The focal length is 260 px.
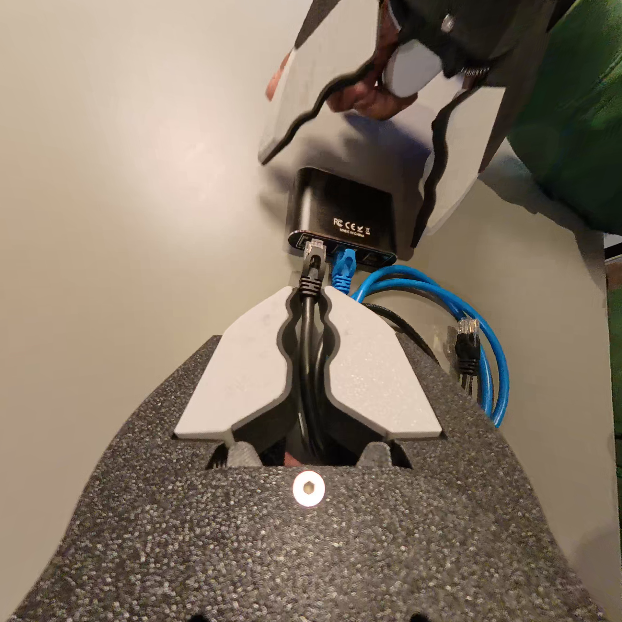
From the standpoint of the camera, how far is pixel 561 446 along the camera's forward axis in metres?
0.200

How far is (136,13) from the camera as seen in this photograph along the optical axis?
0.189 m

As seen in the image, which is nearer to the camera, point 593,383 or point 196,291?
point 196,291

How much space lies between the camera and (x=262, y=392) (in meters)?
0.073

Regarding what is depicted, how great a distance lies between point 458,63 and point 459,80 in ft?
0.858

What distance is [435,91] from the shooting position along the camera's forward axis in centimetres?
29.3

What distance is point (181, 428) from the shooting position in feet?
0.209

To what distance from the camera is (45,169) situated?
0.457 ft

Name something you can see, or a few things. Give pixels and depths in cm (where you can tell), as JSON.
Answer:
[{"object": "beige table", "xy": [118, 202], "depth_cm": 14.7}, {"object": "black cord", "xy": [309, 339]}, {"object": "green sleeve", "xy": [572, 134], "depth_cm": 22.9}, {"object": "blue cord", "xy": [439, 290]}, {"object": "black switch", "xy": [339, 210], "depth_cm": 16.7}]

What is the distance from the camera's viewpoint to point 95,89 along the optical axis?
162 mm

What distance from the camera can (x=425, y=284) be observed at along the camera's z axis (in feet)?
0.622

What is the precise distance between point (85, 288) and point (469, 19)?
22.6cm

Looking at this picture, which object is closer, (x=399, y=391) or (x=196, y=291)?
(x=399, y=391)

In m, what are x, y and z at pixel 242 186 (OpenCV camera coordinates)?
(-0.046, -0.085, 0.177)

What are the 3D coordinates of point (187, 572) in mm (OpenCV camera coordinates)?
(-19, 40, 40)

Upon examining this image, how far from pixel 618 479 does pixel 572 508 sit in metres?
0.067

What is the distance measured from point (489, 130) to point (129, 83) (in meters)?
0.227

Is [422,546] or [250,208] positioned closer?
[422,546]
